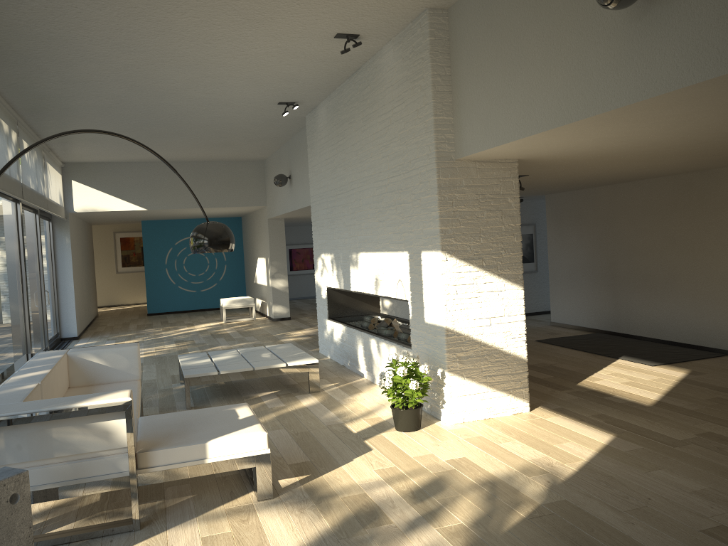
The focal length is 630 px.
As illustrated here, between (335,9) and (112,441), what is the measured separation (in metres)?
3.19

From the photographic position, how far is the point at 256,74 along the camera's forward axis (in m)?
6.03

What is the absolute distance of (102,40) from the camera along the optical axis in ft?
16.0

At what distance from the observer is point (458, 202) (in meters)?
4.66

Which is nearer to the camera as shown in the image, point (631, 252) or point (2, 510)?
point (2, 510)

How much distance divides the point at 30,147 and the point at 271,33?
2.54m

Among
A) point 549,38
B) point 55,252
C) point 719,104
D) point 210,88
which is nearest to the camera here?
point 719,104

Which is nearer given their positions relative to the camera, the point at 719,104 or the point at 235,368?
the point at 719,104

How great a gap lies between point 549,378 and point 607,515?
300 centimetres

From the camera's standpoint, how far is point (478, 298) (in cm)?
472

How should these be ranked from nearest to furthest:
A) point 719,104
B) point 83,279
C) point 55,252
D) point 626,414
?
point 719,104, point 626,414, point 55,252, point 83,279

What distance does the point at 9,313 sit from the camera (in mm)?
6425

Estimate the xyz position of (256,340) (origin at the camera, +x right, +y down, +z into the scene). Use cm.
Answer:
(-163, 115, 956)

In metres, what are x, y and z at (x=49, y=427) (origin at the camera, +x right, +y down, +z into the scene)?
(-1.54, 0.80, 3.10)

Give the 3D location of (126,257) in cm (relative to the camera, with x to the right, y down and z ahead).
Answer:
(-677, -22, 1795)

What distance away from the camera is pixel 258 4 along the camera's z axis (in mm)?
4324

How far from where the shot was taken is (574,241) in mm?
8812

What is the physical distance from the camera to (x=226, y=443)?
3383 millimetres

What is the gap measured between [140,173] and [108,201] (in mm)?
733

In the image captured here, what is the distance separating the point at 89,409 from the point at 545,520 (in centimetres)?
227

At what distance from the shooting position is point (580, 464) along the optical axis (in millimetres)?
3719

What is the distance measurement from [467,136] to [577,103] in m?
1.20

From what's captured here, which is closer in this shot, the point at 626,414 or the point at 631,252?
the point at 626,414
